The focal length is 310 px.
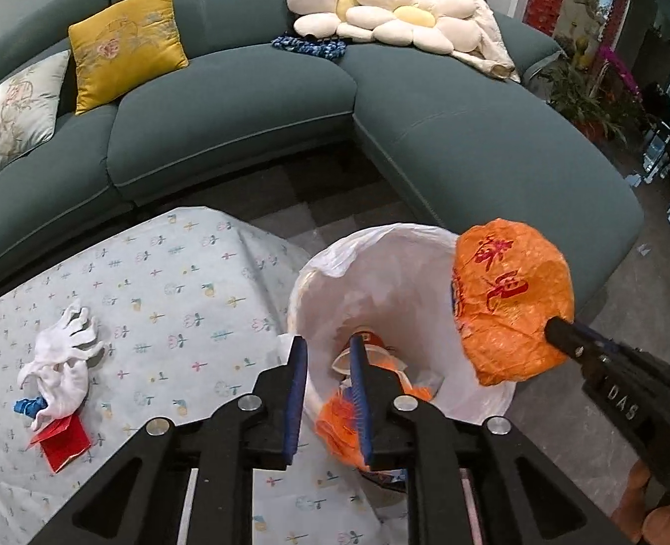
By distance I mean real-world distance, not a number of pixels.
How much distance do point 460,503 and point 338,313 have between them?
36.7 centimetres

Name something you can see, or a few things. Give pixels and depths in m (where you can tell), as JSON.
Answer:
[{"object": "blue scrap", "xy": [29, 407]}, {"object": "teal corner sofa", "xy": [237, 106], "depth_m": 0.651}, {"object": "white glove", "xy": [63, 360]}, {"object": "white-lined trash bin", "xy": [431, 260], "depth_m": 0.375}, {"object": "red paper", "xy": [61, 447]}, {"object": "flowered cloth", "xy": [168, 290], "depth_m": 0.323}]

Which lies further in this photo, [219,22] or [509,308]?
[219,22]

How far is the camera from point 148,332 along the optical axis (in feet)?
0.964

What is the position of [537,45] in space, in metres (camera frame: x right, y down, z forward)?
(0.857, -0.938, 0.793)

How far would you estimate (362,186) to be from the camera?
105.1cm

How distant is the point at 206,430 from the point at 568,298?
0.215 meters

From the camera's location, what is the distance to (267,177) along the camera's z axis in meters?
1.044

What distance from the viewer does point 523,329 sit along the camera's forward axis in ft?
0.570

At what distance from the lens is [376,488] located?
1.053 feet

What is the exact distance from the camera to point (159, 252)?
34.9 cm

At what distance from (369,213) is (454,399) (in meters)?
0.716

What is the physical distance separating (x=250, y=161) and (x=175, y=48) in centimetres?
50.5

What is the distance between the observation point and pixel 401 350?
0.485m

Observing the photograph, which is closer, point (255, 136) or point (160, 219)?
point (160, 219)

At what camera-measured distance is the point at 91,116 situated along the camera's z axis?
0.638m

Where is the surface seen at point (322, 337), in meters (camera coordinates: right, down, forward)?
(-0.016, 0.089, 0.410)

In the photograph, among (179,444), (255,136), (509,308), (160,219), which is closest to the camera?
(179,444)
